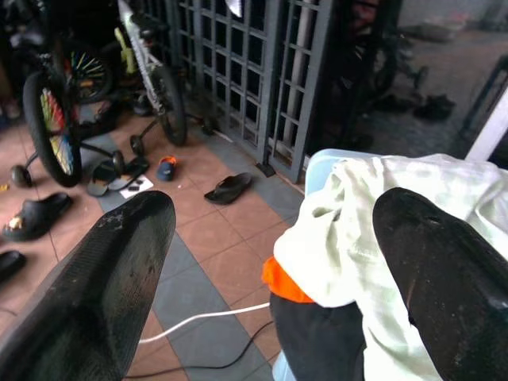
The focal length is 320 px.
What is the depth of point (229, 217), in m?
1.197
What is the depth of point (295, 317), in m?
0.315
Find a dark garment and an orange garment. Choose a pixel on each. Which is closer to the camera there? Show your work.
Dark garment: at (321, 340), depth ≈ 28.3 cm
Orange garment: at (282, 286), depth ≈ 33.6 cm
Comparison: 28.3 < 33.6
Answer: dark garment
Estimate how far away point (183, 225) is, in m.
1.159
